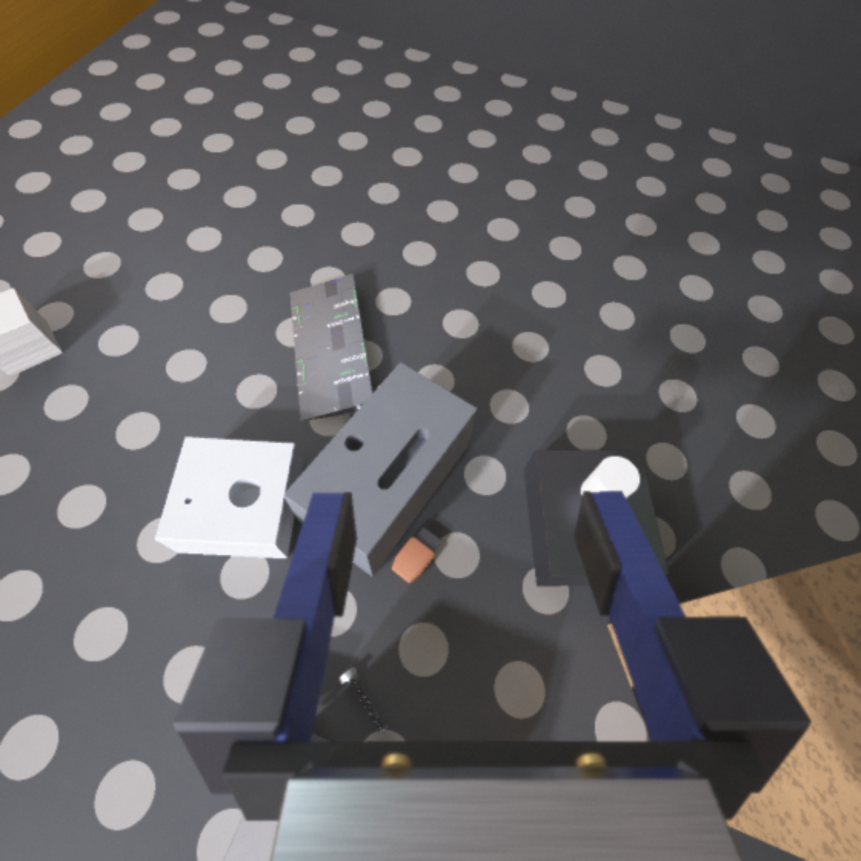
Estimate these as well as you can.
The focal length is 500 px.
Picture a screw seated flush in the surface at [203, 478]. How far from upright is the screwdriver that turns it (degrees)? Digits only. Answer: 0
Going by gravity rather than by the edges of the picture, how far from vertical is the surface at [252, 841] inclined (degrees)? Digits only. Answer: 90
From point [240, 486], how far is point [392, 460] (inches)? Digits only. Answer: 4
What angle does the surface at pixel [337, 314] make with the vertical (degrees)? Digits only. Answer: 75
